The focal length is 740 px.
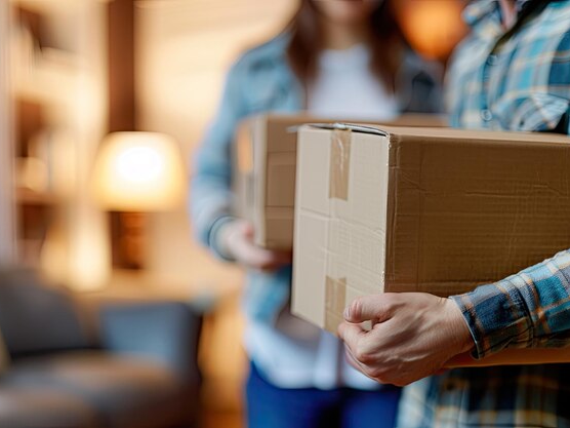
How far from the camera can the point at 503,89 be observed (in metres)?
1.01

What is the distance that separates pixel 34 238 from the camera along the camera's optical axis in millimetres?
3336

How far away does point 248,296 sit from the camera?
4.78ft

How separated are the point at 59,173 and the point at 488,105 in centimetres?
265

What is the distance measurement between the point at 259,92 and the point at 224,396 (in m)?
2.26

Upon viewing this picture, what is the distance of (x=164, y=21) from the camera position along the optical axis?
11.7 feet

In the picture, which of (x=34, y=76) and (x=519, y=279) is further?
(x=34, y=76)

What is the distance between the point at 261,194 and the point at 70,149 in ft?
7.94

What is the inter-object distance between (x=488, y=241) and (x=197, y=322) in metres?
2.16

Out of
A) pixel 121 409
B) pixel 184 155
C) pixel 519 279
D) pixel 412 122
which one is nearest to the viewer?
pixel 519 279

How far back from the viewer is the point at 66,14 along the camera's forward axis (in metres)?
3.35

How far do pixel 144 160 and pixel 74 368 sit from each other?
0.98 m

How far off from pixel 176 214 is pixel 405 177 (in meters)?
2.88

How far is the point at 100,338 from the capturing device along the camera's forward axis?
114 inches

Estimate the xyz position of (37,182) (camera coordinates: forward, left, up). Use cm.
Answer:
(329, 110, 14)

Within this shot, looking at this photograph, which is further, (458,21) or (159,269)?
(159,269)

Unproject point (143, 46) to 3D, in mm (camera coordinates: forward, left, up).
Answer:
(3617, 696, 819)

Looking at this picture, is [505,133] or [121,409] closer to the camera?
[505,133]

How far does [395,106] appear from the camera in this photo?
4.81ft

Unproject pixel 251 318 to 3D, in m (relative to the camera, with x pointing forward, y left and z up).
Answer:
(1.41, 0.06, -0.20)

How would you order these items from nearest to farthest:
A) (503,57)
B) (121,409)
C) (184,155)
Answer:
1. (503,57)
2. (121,409)
3. (184,155)

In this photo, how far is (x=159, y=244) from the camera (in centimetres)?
362

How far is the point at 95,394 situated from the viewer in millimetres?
2371
